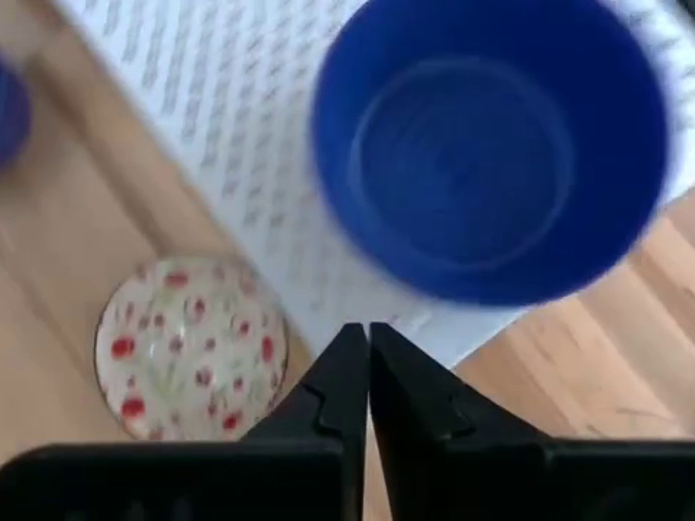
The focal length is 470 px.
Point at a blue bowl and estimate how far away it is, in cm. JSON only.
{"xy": [493, 142], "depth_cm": 19.3}
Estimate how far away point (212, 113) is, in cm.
21.0
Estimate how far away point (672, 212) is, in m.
0.331
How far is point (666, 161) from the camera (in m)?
0.151
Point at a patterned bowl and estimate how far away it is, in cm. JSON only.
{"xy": [190, 339], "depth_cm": 34.1}
